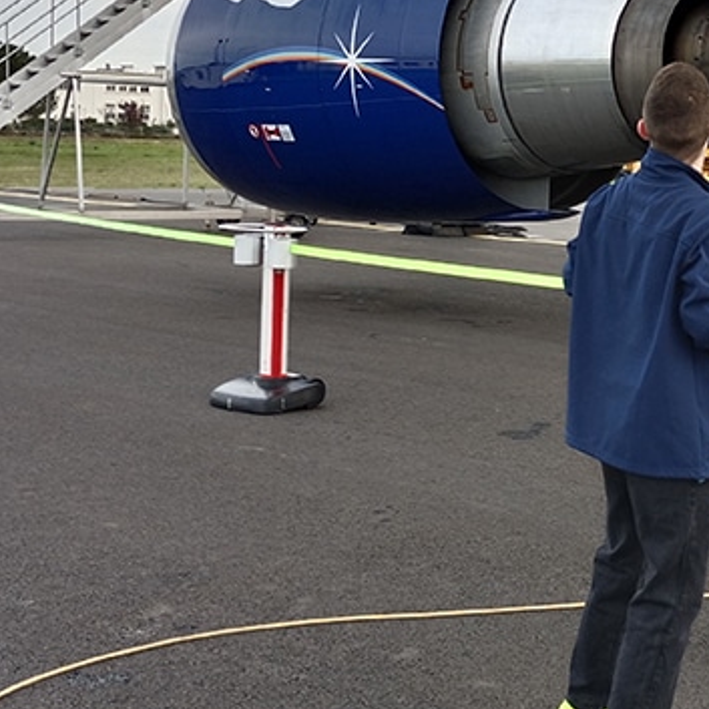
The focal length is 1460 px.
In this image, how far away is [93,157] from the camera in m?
46.4

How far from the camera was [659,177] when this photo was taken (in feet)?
10.4

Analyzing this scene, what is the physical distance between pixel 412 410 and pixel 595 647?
368cm

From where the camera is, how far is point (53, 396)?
7.09 m

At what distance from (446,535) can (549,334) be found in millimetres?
4961

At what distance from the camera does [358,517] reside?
5158 mm

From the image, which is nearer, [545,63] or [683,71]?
[683,71]

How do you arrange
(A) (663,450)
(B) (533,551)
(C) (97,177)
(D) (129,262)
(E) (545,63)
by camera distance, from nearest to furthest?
(A) (663,450) < (B) (533,551) < (E) (545,63) < (D) (129,262) < (C) (97,177)

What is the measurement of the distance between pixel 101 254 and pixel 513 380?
7778mm

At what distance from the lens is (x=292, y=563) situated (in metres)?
4.61

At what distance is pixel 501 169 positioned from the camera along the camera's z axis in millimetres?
9196

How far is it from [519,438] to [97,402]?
2.00 m

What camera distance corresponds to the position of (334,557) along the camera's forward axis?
15.4ft

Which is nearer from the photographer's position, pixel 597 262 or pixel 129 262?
pixel 597 262

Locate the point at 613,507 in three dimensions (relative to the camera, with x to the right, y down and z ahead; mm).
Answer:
(561, 326, 3302)

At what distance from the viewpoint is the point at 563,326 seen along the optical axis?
1023cm

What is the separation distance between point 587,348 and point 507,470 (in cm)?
270

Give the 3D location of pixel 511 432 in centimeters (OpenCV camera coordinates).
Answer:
(69, 34, 662)

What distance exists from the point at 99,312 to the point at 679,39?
14.2 feet

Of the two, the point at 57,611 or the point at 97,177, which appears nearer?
the point at 57,611

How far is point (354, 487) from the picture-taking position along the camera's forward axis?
18.3ft

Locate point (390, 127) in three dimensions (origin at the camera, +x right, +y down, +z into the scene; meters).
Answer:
(0.22, -1.39, 8.91)

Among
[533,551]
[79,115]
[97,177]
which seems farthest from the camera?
[97,177]
